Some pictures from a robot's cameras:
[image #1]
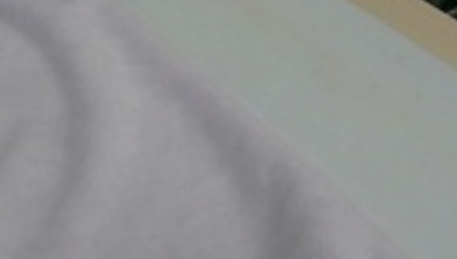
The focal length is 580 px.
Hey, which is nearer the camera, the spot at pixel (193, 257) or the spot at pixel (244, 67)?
spot at pixel (193, 257)

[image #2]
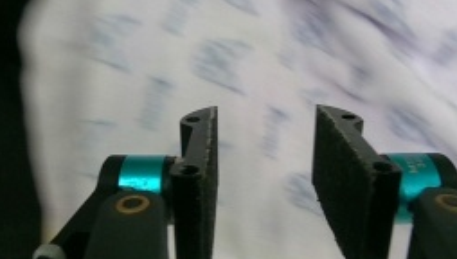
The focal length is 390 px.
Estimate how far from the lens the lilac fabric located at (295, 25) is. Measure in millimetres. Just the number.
220

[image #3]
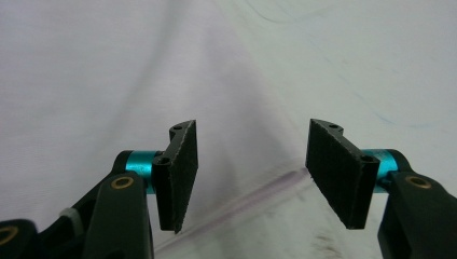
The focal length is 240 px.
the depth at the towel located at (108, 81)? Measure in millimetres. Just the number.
180

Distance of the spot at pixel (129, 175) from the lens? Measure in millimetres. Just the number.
70

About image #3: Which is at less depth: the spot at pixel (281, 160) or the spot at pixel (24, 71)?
spot at pixel (281, 160)

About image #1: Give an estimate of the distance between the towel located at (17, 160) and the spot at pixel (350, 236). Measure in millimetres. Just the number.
154

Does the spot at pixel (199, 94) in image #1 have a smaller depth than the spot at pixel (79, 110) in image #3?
nope

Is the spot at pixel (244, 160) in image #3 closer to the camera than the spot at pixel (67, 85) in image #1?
yep

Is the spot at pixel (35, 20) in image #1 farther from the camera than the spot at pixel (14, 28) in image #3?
yep

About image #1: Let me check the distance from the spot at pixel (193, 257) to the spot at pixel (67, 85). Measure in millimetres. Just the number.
127

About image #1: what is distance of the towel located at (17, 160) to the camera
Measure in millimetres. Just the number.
261

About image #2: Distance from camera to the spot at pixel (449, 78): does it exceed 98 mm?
yep

